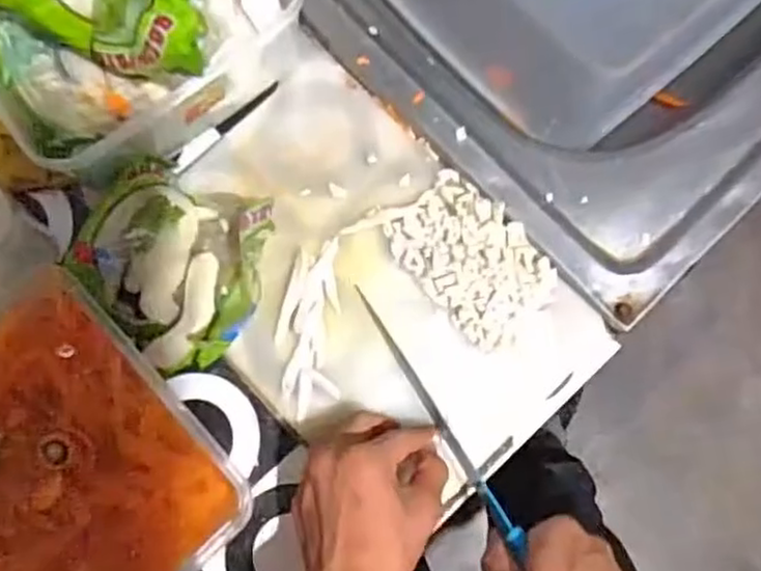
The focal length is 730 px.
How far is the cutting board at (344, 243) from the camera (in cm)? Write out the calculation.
Endpoints: (202, 156), (525, 440)
True span ~ 29.0 cm
Span in the image = sqrt((525 - 202)**2 + (440 - 156)**2) = 430 px
Depth = focal length * true span / span in the image = 730 * 29.0 / 430 = 49.2 cm
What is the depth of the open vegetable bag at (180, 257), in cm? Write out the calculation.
Endpoints: (265, 199), (165, 374)
True span ~ 13.1 cm
Span in the image = sqrt((265 - 165)**2 + (374 - 199)**2) = 202 px
Depth = focal length * true span / span in the image = 730 * 13.1 / 202 = 47.3 cm
